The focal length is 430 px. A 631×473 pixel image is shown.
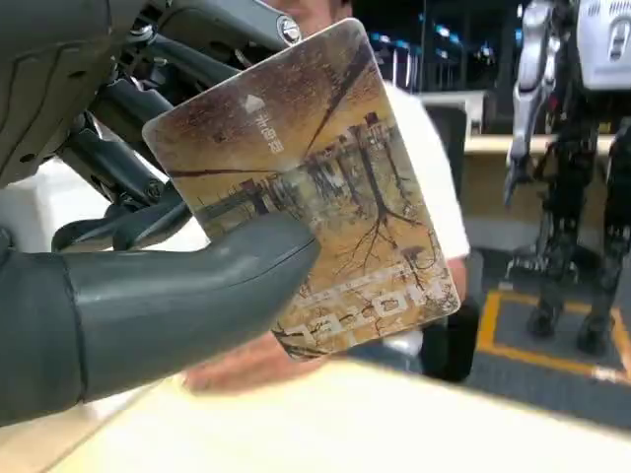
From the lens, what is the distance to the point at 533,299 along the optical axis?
2289mm

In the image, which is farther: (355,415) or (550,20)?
(550,20)

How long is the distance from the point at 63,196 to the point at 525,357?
73.91 inches

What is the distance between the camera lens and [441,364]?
2.842 feet

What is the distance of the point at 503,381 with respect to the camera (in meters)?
1.65

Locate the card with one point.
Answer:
[321,186]

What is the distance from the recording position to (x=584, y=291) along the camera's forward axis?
7.078 ft

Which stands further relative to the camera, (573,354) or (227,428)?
(573,354)

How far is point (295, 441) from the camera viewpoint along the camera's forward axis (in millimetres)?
386

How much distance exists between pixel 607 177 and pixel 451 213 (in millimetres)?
1369

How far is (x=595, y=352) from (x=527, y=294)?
0.52 m

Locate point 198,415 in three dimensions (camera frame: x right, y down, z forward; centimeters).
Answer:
(-11.6, 17.7, 41.2)

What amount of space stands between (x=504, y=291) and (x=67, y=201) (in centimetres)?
239.7

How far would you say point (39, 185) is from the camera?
0.31 m

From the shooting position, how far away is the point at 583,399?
1567 millimetres

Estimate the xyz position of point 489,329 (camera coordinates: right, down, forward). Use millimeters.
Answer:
(776, 421, 2010)

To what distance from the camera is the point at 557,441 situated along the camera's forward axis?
398 mm
